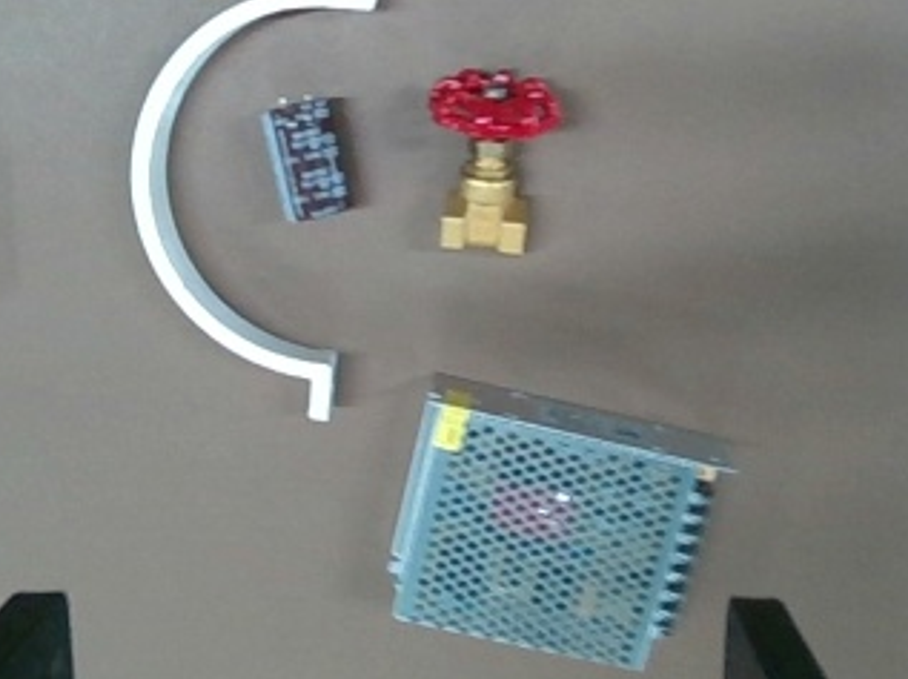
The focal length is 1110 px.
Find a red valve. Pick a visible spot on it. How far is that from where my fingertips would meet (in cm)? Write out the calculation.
Where the fingertips would meet: pixel (397, 658), depth ≈ 16.4 cm
Red valve: pixel (479, 104), depth ≈ 43.1 cm
Forward = object depth − fingertip depth = 43.1 − 16.4 = 26.7 cm
Right of the fingertips ≈ 1.5 cm
Down from the fingertips ≈ -11.4 cm
Total distance = √(forward² + right² + down²) = √(26.7² + 1.5² + (-11.4)²) = 29.1 cm
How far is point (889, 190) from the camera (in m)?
0.470
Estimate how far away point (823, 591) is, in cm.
50.5
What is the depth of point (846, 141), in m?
0.466
